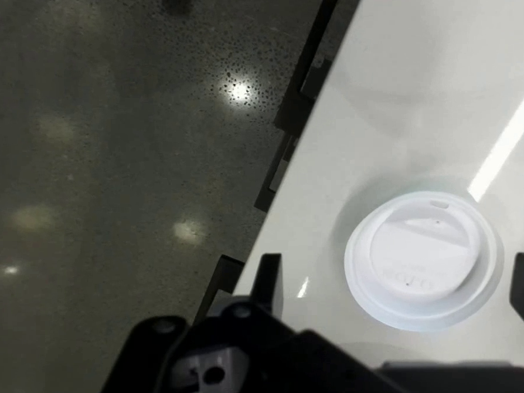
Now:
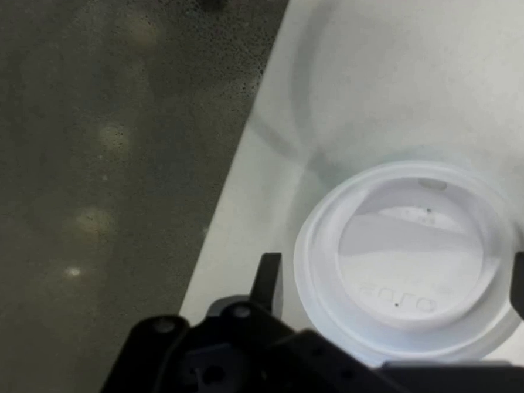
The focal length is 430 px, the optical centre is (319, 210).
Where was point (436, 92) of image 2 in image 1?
[419, 144]
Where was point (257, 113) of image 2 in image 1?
[298, 157]
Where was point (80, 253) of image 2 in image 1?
[46, 253]
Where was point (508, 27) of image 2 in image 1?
[464, 106]
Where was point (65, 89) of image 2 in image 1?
[26, 89]
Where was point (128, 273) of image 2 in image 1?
[98, 271]
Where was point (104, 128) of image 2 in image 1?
[69, 128]
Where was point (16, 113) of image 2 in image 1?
out of view
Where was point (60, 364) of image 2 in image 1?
[26, 365]
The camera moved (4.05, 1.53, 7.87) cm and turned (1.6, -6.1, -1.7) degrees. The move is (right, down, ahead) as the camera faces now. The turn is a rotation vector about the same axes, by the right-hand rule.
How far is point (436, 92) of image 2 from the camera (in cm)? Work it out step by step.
Same point in image 1: (419, 144)
Lens distortion: small
Corrected for the turn = (419, 144) rotated by (-1.6, 6.1, 1.7) degrees = (470, 158)
Disparity in y = 158 - 92 = 66 px
Pixels from centre = 158 - 210 = -52 px
Depth = (focal length * move down - pixels from centre * move ahead) / disparity = (430 * 1.53 - (-52) * 7.87) / 66 = (657.9 - (-409.24)) / 66 = 1067.14 / 66 = 16.2 cm
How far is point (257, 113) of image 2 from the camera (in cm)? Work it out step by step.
Same point in image 1: (298, 157)
Lens distortion: small
Corrected for the turn = (298, 157) rotated by (-1.6, 6.1, 1.7) degrees = (345, 169)
Disparity in x = 345 - 257 = 88 px
Pixels from centre = 345 - 319 = 26 px
Depth = (focal length * move right - pixels from centre * move ahead) / disparity = (430 * 4.05 - 26 * 7.87) / 88 = (1741.5 - 204.62) / 88 = 1536.88 / 88 = 17.5 cm
